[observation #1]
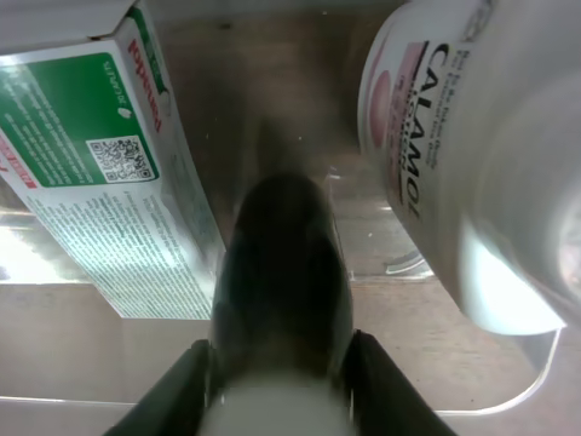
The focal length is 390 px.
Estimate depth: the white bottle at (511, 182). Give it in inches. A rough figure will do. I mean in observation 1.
2
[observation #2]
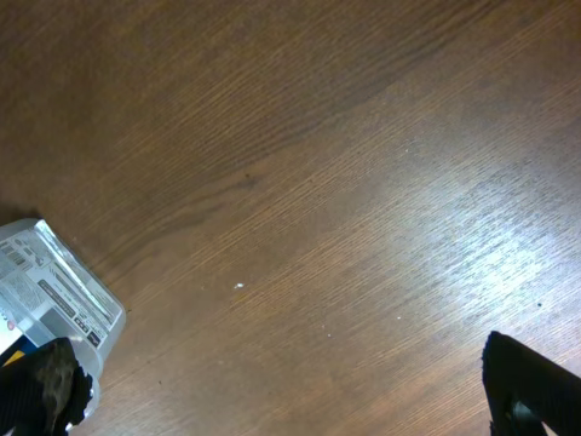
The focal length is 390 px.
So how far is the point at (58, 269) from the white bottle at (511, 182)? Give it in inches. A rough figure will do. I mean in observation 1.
8
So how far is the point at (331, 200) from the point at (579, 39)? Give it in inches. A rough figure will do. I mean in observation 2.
8
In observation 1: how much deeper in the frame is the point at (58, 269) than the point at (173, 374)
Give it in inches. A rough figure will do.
5
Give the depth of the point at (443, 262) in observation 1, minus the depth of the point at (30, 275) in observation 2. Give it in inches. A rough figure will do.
-6
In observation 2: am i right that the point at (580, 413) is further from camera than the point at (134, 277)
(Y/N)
N
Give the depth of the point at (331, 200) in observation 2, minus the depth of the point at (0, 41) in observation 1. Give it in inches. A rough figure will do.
9
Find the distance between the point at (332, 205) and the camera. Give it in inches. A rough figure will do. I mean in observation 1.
7
